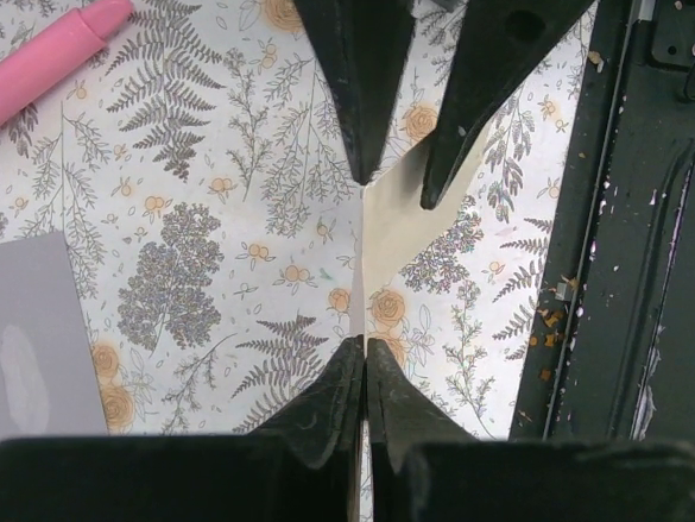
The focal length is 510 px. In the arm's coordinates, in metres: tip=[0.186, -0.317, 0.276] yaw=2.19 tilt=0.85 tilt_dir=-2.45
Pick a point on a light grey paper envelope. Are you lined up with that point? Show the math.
Light grey paper envelope: at (8, 383)
Going straight down, the gripper lands at: (395, 299)
Gap right in the image ≈ -0.340 m
Gap up in the image ≈ -0.077 m
Image right, in the arm's axes = (cos(yaw), sin(yaw)) = (cos(2.19), sin(2.19)) = (-0.580, 0.814)
Image up, in the arm's axes = (-sin(yaw), cos(yaw)) = (-0.814, -0.580)
Move = gap right * image right + gap up * image up = -0.340 * (-0.580, 0.814) + (-0.077) * (-0.814, -0.580) = (0.260, -0.232) m
New position = tip + move = (0.186, -0.317) + (0.260, -0.232) = (0.446, -0.549) m
Distance to move = sqrt(0.260^2 + (-0.232)^2) = 0.348 m
Lined up (within 0.02 m)? 0.348 >= 0.02, so no
